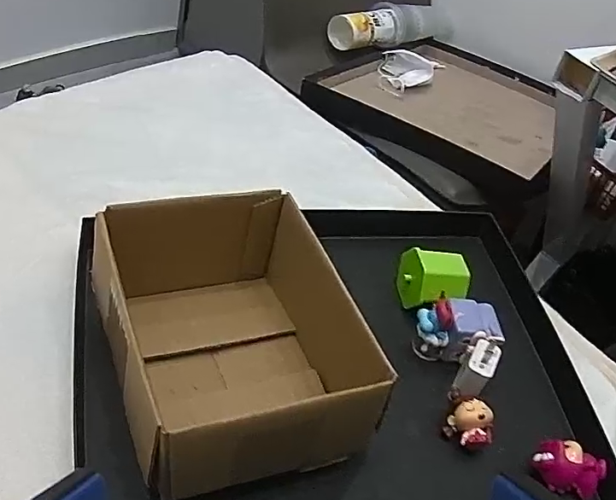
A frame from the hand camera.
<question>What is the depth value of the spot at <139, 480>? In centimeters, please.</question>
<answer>37.9</answer>
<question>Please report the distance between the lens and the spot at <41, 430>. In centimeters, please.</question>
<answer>39.4</answer>
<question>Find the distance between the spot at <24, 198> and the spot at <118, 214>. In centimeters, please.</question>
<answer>19.8</answer>
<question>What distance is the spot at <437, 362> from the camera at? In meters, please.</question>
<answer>0.505</answer>
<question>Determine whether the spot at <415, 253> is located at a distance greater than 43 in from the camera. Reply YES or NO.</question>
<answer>NO.</answer>
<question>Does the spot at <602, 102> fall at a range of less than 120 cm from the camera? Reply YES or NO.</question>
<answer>YES.</answer>
